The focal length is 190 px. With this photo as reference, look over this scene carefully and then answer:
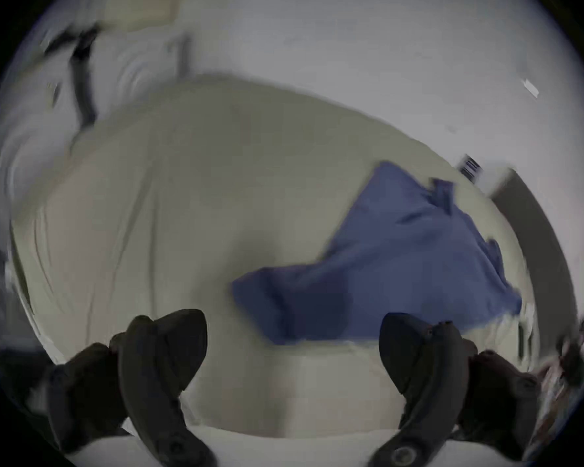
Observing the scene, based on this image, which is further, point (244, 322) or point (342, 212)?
point (342, 212)

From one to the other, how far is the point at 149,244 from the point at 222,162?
159 millimetres

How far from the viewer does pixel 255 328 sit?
0.508ft

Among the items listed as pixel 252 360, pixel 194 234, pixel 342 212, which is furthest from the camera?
pixel 342 212

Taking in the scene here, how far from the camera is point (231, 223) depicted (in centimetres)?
20.4

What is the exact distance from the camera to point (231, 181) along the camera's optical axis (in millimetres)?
239

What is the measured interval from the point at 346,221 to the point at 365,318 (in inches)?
5.05

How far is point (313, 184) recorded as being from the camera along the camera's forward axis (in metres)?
0.28

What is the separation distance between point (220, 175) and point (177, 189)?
0.06 metres

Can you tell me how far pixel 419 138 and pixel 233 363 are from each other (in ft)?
4.07

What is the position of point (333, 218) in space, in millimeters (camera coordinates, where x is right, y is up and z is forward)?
(55, 20, 246)

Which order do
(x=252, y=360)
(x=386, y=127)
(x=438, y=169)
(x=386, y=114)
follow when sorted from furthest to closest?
(x=386, y=114), (x=386, y=127), (x=438, y=169), (x=252, y=360)

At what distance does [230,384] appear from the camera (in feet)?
0.40

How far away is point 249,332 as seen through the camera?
0.15 meters

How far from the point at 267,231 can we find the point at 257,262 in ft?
0.13

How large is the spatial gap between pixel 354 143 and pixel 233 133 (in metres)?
0.29

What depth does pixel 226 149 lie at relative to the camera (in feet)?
0.91

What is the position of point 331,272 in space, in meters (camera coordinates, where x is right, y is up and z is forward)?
(0.043, -0.043, 0.200)

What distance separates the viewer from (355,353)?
15.9 cm

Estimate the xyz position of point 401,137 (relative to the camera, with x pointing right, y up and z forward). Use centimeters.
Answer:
(47.7, 41.8, 65.0)

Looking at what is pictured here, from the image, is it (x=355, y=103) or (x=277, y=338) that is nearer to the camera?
(x=277, y=338)

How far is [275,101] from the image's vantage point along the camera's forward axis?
0.48 meters
